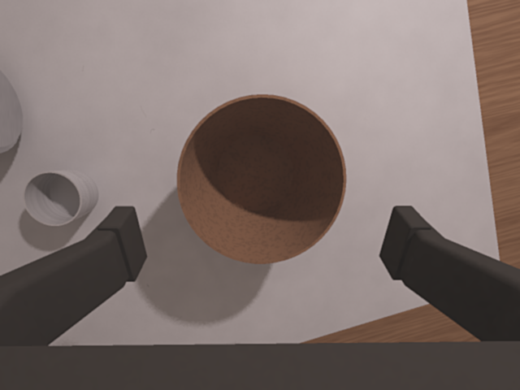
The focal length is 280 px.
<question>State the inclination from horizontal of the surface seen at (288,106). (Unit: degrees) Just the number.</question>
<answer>85</answer>
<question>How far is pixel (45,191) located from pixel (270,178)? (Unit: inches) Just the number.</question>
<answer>6.7</answer>
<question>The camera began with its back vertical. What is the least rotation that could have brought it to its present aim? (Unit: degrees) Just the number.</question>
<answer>80</answer>
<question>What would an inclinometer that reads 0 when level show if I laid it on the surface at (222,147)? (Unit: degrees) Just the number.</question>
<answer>67</answer>
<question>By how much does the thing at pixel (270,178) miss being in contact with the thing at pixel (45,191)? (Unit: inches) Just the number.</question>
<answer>3.1</answer>
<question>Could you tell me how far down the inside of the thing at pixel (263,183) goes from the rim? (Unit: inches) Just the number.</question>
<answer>2.7</answer>
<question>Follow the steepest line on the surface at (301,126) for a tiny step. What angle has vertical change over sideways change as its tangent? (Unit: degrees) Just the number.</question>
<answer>79</answer>
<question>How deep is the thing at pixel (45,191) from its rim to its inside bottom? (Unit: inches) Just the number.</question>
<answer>0.9</answer>
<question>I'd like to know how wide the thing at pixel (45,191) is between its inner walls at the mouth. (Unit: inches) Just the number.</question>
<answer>1.4</answer>
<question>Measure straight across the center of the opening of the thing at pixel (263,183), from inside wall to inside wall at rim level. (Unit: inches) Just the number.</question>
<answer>3.7</answer>
